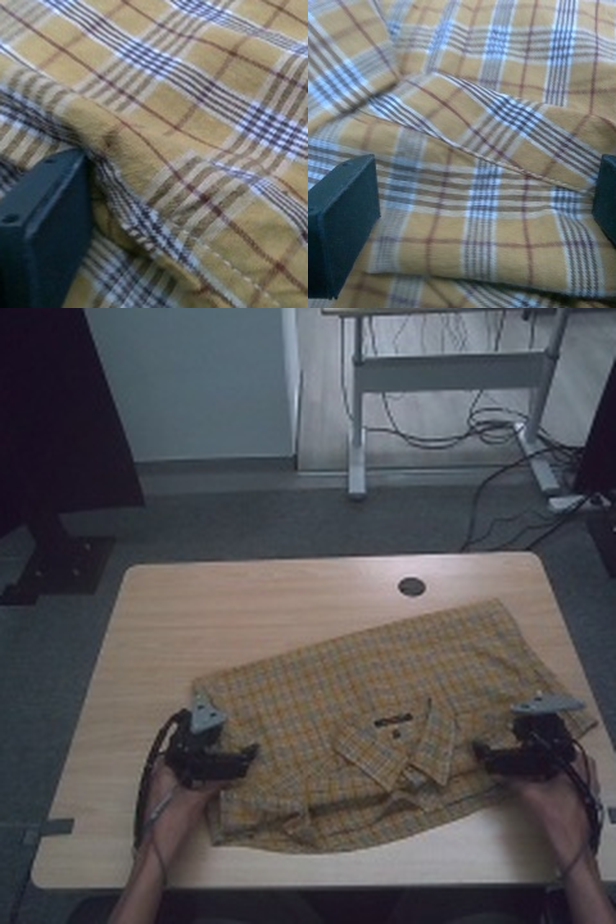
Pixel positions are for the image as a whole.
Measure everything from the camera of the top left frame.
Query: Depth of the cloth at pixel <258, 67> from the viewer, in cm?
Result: About 12.7 centimetres
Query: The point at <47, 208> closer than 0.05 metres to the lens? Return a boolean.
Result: False
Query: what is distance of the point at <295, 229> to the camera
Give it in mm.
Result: About 87 millimetres
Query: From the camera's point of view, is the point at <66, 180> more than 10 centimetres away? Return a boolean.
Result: False
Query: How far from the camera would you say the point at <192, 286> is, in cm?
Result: About 8.1 centimetres
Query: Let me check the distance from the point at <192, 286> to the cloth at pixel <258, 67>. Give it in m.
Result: About 0.076 metres
